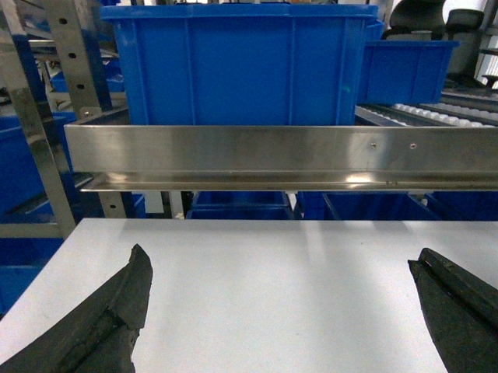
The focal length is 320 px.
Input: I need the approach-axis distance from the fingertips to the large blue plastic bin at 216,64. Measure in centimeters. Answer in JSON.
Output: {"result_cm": 37.3}
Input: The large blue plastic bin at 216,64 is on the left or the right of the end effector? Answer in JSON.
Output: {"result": "left"}
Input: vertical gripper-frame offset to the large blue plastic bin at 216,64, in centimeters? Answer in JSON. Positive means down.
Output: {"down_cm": -0.4}
